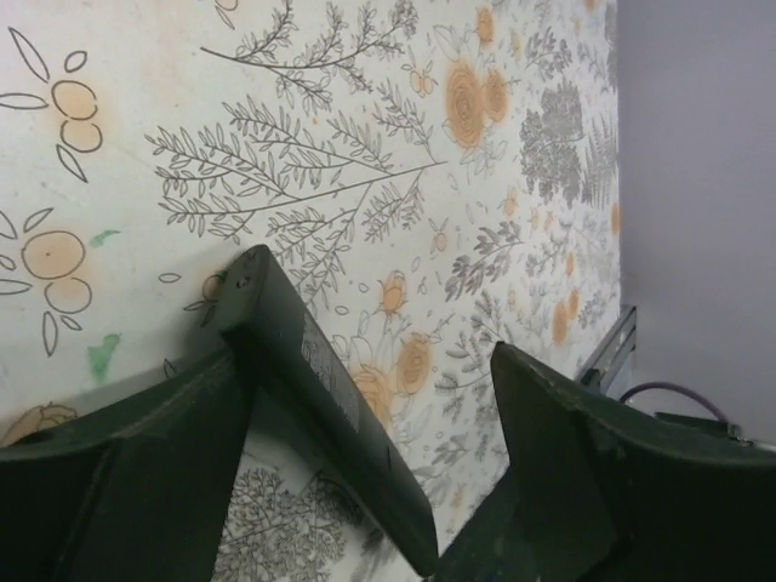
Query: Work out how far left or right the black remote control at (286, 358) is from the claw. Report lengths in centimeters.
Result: left by 2.2
